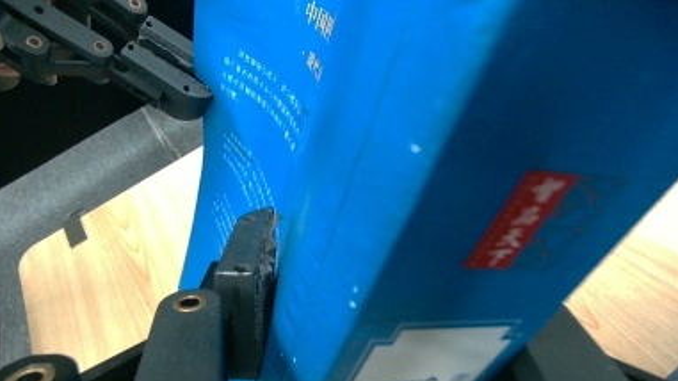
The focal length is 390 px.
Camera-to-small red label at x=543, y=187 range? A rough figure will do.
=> ~41 millimeters
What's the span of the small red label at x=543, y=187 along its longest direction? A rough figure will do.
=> ~13 millimeters
